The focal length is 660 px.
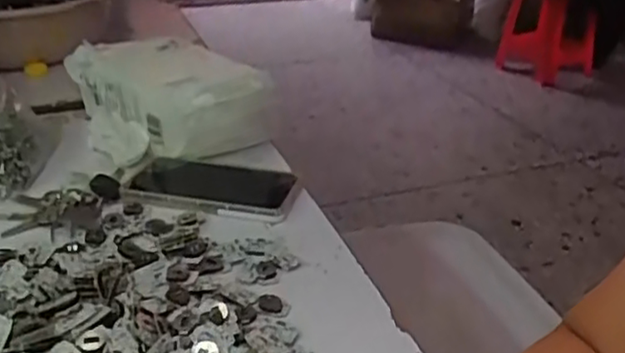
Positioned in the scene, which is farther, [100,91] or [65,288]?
[100,91]

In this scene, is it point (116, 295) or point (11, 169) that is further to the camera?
point (11, 169)

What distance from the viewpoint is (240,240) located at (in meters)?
0.56

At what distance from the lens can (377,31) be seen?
2795mm

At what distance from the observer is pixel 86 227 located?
1.890 ft

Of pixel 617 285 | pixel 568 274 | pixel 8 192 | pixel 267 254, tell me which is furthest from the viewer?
pixel 568 274

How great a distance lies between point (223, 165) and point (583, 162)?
5.856 ft

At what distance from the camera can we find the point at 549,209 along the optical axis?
1963mm

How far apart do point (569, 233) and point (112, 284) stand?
1.65 metres

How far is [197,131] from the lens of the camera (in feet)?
2.14

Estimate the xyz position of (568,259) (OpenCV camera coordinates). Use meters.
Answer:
(0.714, 0.230, 1.830)

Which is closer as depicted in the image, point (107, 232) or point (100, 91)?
point (107, 232)

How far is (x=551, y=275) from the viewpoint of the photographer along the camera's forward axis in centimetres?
178.9

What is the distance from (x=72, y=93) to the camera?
37.02 inches

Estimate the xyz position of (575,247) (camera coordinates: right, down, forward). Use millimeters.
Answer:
(743, 201, 1857)

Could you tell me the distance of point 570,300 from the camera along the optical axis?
68.38 inches

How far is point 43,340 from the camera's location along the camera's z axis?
1.433 feet

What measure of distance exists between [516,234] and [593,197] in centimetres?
30.8

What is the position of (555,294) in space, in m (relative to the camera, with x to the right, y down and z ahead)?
(0.645, 0.312, 1.744)

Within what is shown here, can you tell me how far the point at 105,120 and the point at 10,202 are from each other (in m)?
0.13

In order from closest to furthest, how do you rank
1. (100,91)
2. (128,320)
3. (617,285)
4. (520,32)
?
(617,285) < (128,320) < (100,91) < (520,32)

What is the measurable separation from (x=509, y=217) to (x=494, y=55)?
1.11m

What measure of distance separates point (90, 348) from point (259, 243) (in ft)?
0.56
